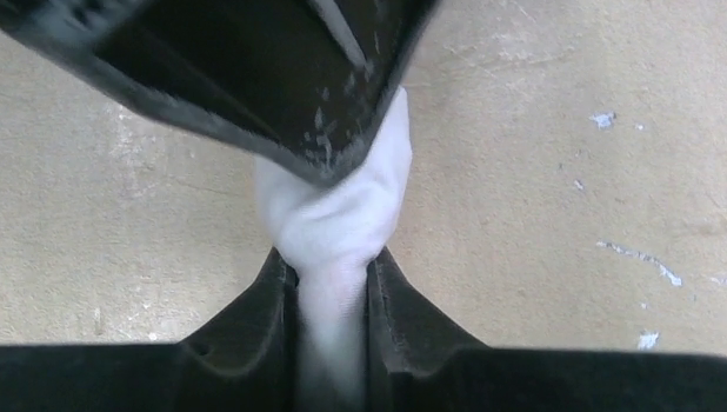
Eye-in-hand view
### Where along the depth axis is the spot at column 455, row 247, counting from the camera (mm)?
160 mm

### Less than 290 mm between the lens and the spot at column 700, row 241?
Yes

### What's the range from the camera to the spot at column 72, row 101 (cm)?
15.0 cm

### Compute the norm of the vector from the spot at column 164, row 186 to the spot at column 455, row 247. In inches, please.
3.6 in

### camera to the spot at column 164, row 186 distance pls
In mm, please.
151 mm

